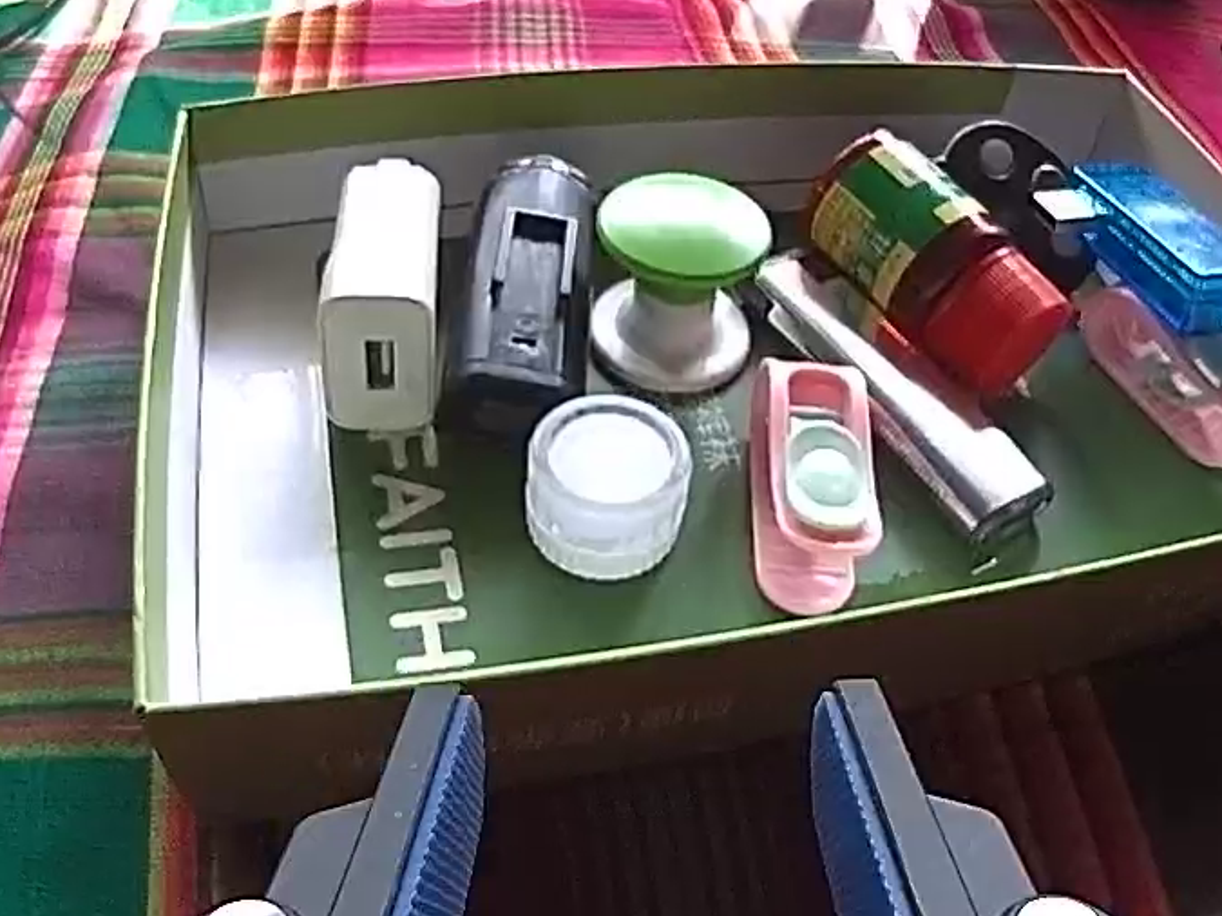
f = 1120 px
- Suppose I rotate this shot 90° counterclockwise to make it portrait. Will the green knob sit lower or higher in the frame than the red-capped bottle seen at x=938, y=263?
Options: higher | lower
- lower
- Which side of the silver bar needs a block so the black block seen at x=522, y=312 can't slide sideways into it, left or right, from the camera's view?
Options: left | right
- left
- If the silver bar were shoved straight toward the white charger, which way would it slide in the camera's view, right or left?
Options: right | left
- left
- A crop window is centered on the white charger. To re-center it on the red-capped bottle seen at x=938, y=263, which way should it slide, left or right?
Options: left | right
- right
